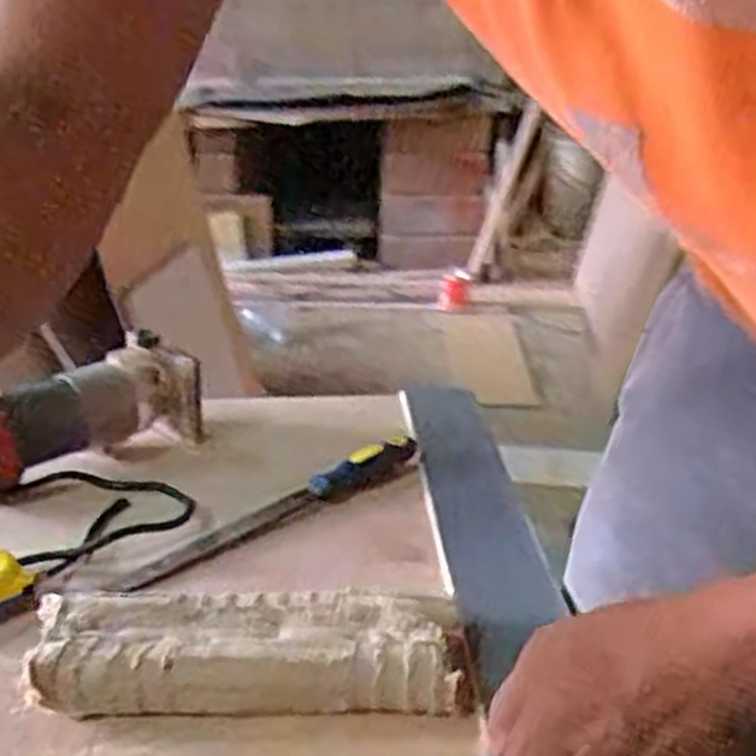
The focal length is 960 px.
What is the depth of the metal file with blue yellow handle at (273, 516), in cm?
71.8
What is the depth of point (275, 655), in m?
0.527
